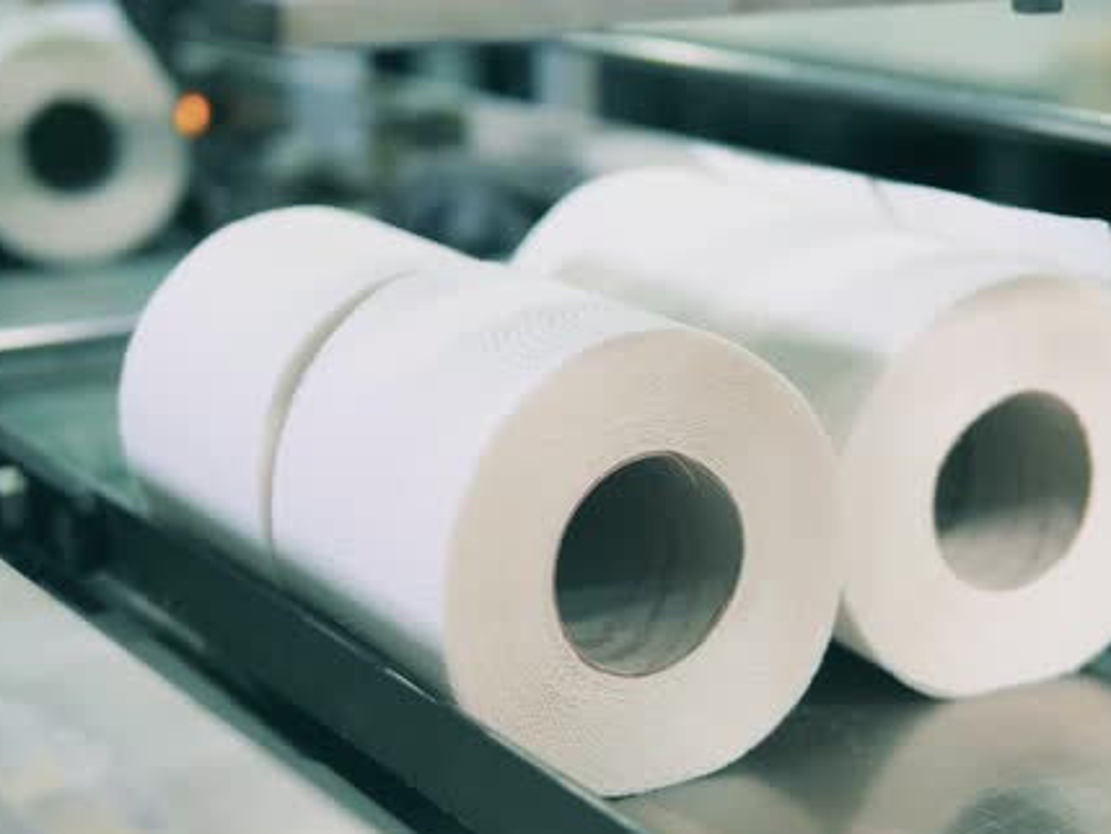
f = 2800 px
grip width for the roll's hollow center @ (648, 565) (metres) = 0.046
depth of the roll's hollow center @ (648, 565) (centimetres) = 57.6
